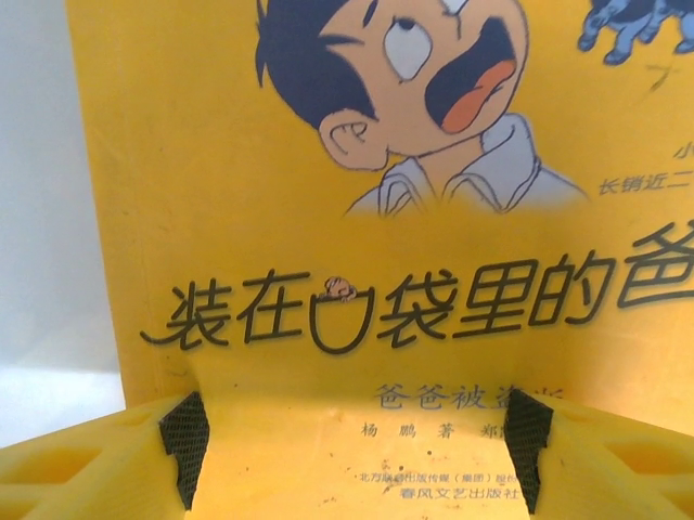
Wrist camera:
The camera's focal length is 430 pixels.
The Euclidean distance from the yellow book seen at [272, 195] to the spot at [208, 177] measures 1.2 cm.
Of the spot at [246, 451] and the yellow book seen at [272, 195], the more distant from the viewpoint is the spot at [246, 451].
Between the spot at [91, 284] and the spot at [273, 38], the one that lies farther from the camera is the spot at [91, 284].
